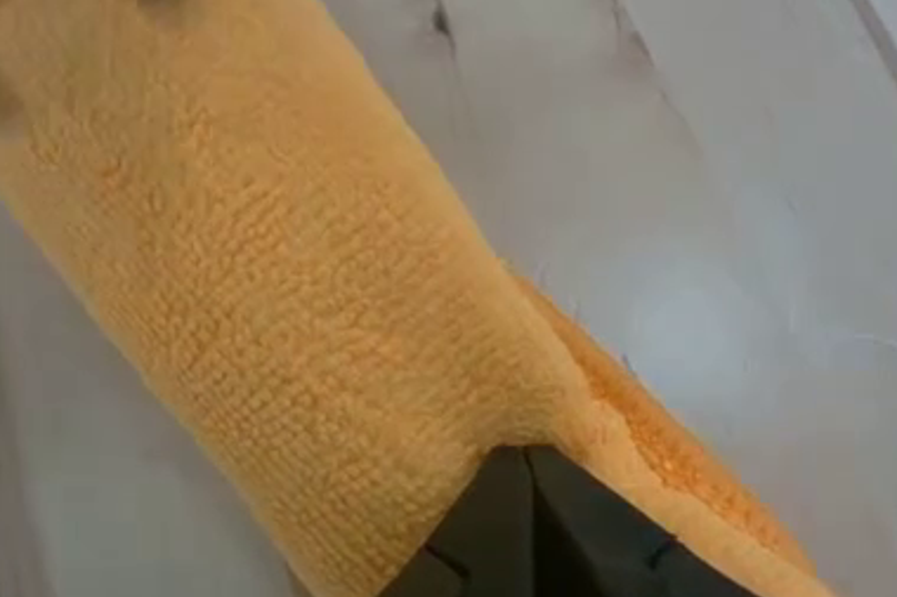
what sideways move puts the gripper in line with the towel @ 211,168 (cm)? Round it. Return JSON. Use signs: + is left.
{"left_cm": 4}
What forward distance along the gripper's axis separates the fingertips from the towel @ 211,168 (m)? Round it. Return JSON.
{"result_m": 0.01}
